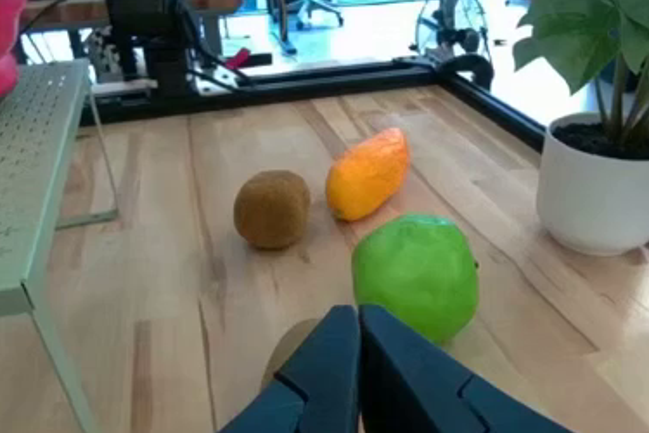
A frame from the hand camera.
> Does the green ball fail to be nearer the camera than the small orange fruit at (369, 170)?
no
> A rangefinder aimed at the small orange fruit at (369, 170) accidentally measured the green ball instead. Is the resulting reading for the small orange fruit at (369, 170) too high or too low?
too low
